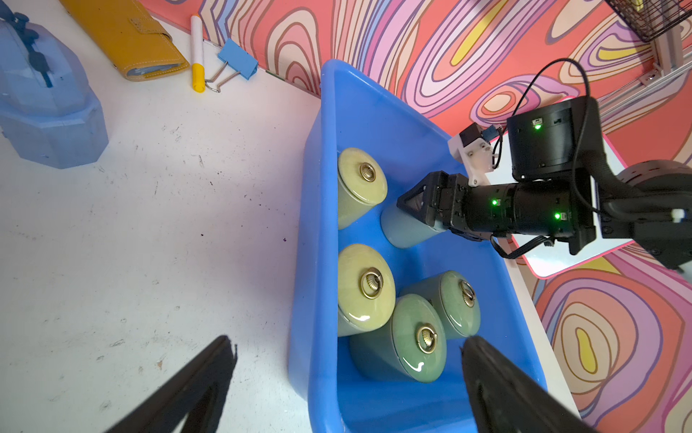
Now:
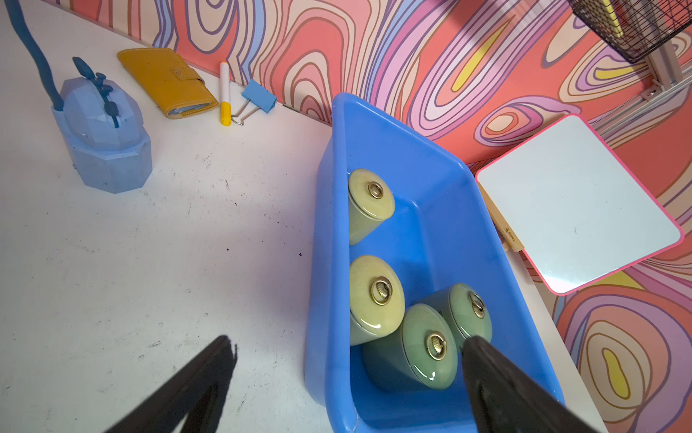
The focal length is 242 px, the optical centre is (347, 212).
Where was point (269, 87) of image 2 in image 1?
[249, 49]
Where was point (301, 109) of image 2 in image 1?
[287, 77]
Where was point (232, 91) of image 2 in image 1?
[206, 51]
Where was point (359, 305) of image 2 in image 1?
[347, 297]
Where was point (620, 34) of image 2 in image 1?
[639, 6]
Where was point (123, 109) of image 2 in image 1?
[55, 63]
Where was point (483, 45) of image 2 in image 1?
[487, 14]
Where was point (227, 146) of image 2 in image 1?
[201, 116]
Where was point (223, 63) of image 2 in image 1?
[194, 17]
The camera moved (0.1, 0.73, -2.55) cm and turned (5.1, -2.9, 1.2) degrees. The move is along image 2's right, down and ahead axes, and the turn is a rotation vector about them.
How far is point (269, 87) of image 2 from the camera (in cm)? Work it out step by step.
Same point in image 1: (249, 49)
Lens distortion: small, but non-square pixels can throw off triangulation
Estimated depth ≈ 48.0 cm
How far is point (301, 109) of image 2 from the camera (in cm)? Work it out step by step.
Same point in image 1: (287, 77)
Lens distortion: small, but non-square pixels can throw off triangulation
Estimated depth ≈ 52.7 cm
